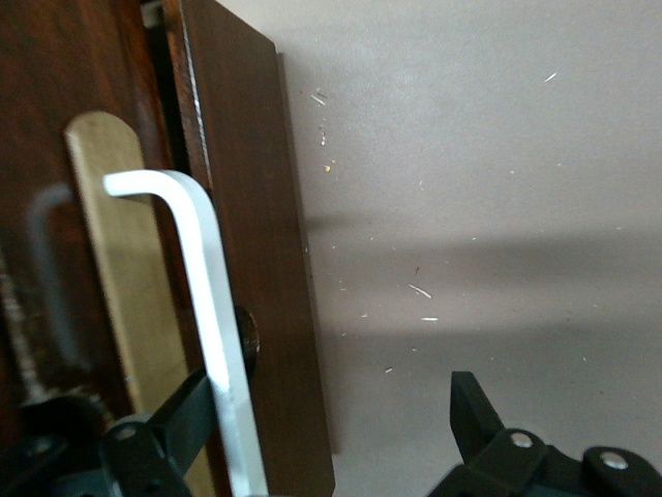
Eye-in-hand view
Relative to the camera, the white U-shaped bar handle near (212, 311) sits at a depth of 0.134 m.
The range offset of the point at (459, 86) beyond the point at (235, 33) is 0.045 m.
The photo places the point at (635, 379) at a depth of 0.252 m.
